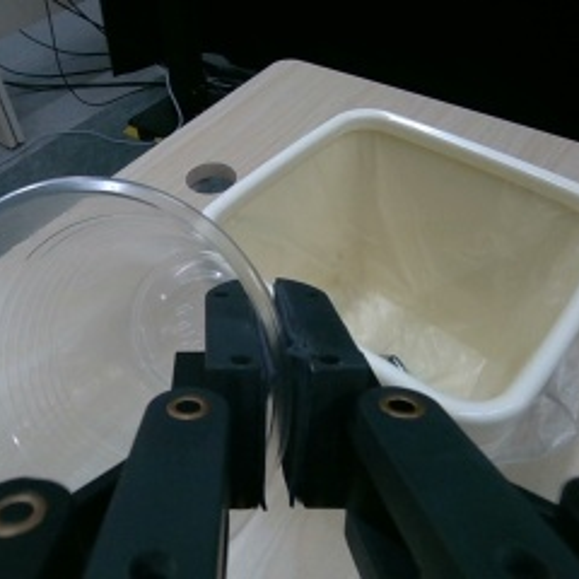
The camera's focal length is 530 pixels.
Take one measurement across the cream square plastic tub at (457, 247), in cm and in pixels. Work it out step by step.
True size ≈ 15.9 cm
Edges: (279, 155), (573, 340)
Size in pixels = √((573 - 279)² + (340 - 155)²) = 347 px
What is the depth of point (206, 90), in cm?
165.6
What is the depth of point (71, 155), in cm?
167.4
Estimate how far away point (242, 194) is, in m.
0.259
